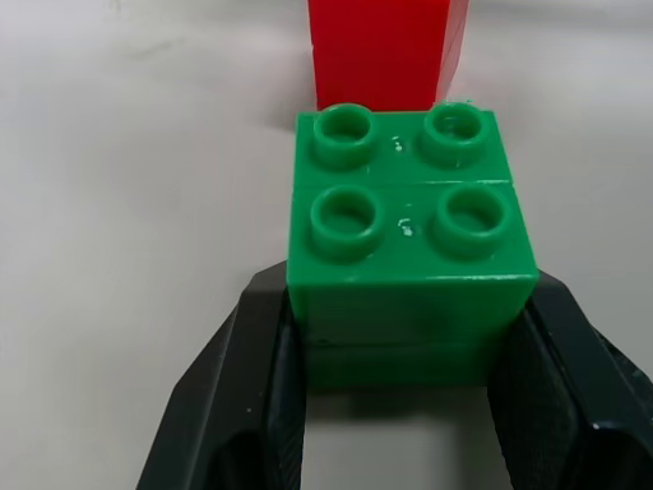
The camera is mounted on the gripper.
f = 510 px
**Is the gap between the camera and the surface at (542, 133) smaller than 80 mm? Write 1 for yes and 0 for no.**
0

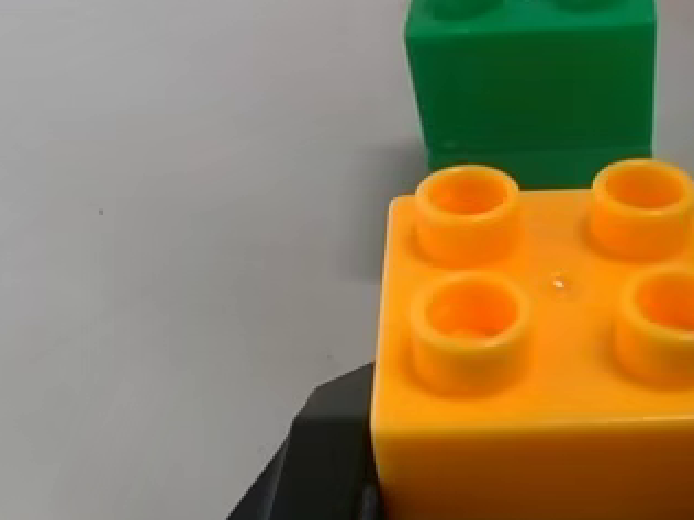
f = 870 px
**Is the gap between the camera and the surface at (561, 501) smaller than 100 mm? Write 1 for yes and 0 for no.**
1

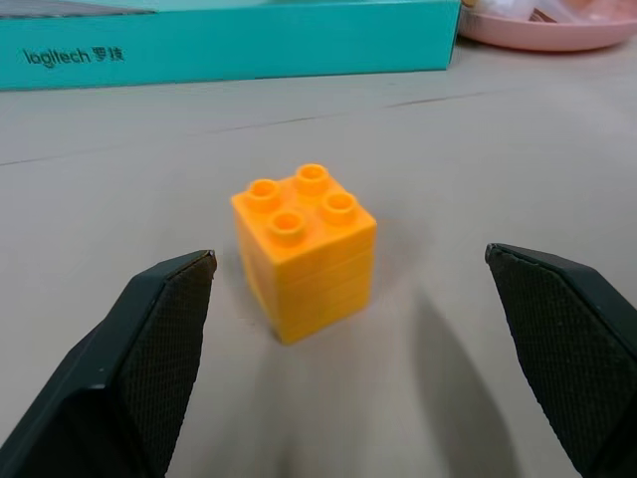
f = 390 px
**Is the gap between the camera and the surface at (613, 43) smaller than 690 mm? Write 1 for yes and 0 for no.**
1

